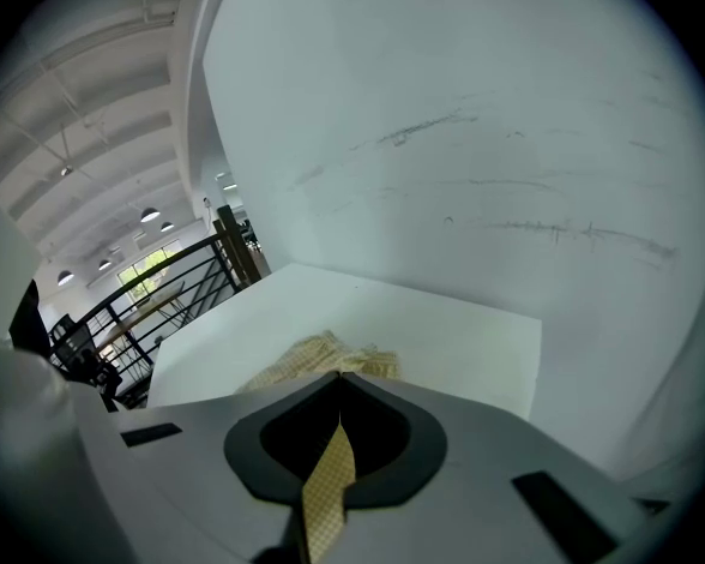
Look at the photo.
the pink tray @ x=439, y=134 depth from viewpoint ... not in view
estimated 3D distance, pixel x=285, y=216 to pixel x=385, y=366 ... 63.3 cm
